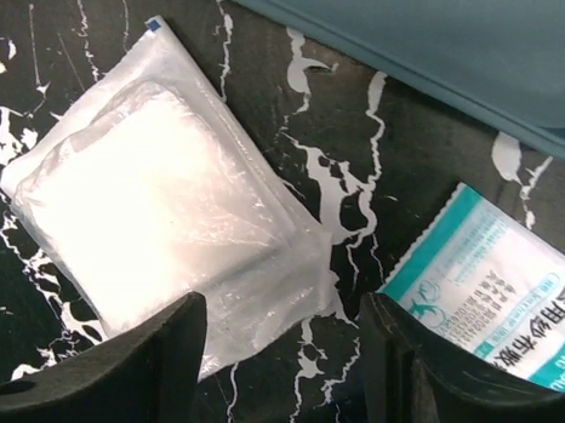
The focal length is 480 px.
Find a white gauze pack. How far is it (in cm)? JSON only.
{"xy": [152, 199], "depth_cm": 15.6}
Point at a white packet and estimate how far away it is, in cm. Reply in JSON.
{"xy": [480, 279], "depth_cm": 16.0}
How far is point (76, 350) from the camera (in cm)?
20.6
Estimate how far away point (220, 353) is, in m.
0.186
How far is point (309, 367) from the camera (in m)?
0.187
